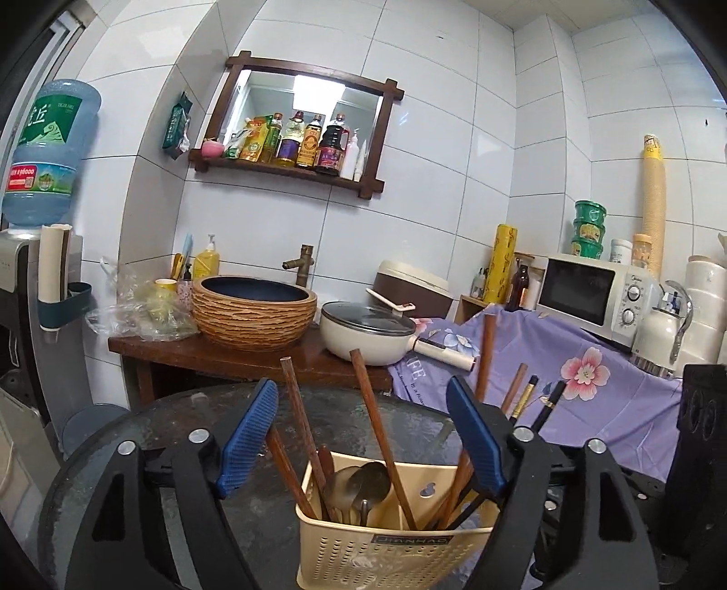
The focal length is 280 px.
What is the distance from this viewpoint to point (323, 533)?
12.7 centimetres

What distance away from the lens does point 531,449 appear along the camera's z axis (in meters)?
0.065

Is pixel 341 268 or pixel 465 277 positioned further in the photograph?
pixel 465 277

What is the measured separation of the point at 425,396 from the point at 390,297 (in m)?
0.372

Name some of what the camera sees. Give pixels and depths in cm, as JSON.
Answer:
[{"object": "metal spoons", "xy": [359, 487], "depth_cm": 16.4}]

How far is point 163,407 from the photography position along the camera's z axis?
371 mm

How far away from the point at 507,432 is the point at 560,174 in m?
1.335

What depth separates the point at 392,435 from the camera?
1.558 ft

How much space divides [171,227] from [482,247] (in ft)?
4.525

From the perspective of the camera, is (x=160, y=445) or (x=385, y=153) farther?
(x=385, y=153)

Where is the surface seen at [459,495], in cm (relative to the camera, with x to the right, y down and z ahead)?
(7.9, 15.5, 17.9)

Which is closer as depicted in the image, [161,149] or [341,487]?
[341,487]

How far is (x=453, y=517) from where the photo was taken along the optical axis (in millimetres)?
179

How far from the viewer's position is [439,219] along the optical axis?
46.15 inches

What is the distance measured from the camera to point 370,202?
3.535 ft

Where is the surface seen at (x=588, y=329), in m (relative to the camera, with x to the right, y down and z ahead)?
(0.747, 0.080, 0.698)

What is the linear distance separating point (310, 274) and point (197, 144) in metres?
0.732

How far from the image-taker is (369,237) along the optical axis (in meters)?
1.110
